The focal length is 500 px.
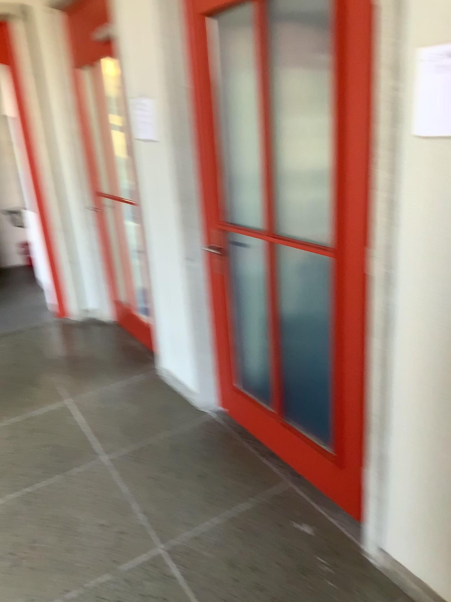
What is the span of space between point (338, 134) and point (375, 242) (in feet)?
1.22

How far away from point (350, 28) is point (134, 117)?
1455 mm

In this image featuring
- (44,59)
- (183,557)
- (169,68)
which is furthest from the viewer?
(44,59)

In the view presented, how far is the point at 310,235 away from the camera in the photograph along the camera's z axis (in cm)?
190

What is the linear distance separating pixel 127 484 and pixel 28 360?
1651mm

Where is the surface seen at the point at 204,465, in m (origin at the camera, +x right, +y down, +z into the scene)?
(-0.10, 0.82, 2.40)

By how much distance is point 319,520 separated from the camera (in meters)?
2.04

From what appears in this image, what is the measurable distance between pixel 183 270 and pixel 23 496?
129 cm

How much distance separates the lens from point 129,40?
7.96 ft

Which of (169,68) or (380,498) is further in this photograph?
(169,68)

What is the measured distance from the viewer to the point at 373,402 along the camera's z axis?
63.6 inches

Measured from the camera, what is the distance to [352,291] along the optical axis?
1581 mm

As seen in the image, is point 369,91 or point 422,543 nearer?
point 369,91

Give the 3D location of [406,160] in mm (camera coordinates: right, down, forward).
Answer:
(480, -355, 1321)

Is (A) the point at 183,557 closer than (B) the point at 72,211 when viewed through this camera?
Yes

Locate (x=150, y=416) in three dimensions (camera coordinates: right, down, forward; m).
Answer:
(-0.42, 0.68, 2.81)

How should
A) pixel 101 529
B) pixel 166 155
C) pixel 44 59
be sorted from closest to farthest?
pixel 101 529, pixel 166 155, pixel 44 59

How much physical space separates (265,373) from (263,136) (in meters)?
1.06

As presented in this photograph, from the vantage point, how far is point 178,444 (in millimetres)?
2562

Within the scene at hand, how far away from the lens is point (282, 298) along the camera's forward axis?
2088 millimetres

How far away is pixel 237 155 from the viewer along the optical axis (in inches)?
82.5

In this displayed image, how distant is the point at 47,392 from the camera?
3129mm

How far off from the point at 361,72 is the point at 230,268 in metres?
1.42
